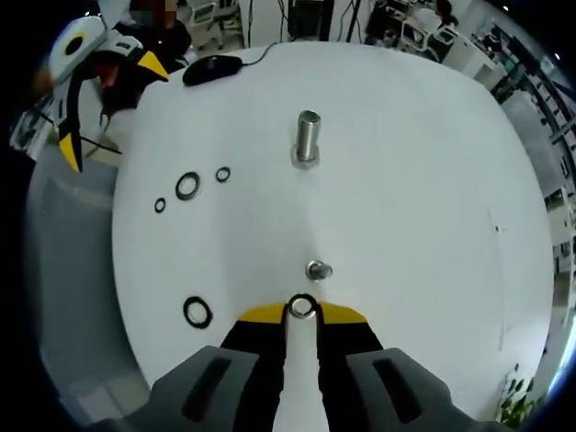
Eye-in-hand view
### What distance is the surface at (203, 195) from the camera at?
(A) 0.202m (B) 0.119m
A

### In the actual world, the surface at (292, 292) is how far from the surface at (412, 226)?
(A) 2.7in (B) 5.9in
B

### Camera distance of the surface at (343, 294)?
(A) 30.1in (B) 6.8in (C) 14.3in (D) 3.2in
B

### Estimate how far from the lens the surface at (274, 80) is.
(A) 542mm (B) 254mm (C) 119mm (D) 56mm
B

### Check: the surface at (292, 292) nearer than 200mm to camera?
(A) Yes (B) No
A

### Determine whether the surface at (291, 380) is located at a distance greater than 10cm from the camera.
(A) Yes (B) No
A

